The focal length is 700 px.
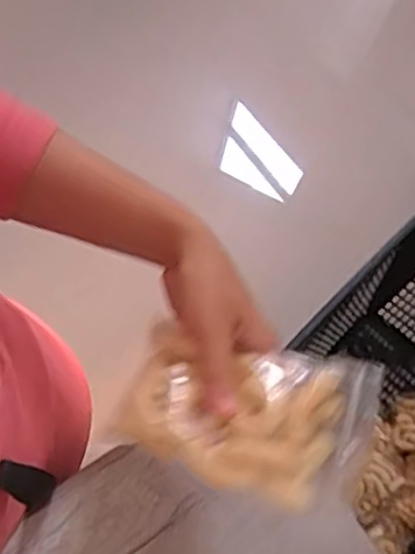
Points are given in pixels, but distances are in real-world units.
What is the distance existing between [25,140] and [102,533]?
278mm

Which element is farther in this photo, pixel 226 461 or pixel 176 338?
pixel 176 338

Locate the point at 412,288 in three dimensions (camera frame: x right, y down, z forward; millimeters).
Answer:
(379, 21, 1333)

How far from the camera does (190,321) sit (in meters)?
0.434

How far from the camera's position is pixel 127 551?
0.492 meters

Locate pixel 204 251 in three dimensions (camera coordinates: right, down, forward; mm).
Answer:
(-2, -16, 427)

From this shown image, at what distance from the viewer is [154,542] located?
1.629 ft

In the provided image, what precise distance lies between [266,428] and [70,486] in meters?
0.179

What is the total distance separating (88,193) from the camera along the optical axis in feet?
1.424

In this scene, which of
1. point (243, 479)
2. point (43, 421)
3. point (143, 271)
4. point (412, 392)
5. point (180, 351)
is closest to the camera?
point (243, 479)

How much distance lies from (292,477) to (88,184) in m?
0.211

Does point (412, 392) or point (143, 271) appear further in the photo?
point (412, 392)

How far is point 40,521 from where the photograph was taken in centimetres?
48.7

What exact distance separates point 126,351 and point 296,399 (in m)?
0.565

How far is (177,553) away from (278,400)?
6.57 inches

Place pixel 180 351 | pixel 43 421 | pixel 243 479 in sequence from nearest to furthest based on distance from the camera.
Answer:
pixel 243 479 < pixel 180 351 < pixel 43 421

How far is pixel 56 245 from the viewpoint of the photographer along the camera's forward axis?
3.172ft

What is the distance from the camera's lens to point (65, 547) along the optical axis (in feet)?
1.591

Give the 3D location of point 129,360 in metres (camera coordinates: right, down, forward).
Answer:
(-0.106, 0.114, 0.944)

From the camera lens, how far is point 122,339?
37.48 inches

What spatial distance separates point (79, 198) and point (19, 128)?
0.192 feet

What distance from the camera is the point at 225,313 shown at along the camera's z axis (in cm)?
42.2

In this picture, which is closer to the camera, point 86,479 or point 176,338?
point 176,338
